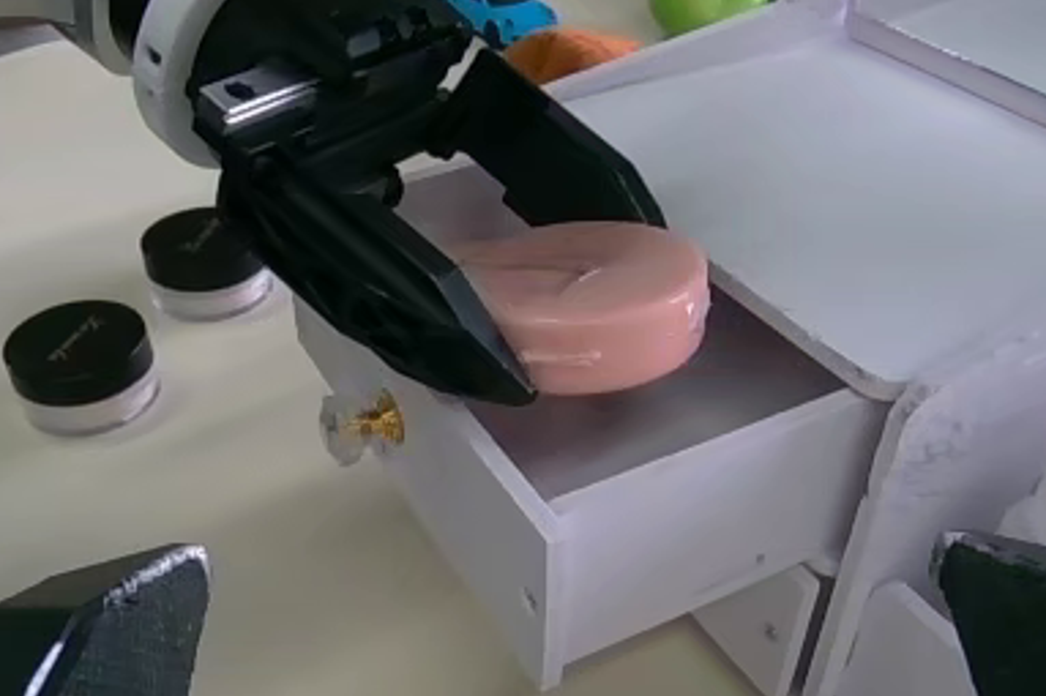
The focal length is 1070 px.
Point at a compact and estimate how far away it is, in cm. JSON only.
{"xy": [77, 361], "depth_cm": 39.0}
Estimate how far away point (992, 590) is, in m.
0.092
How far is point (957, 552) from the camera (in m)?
0.096
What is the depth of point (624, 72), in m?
0.326
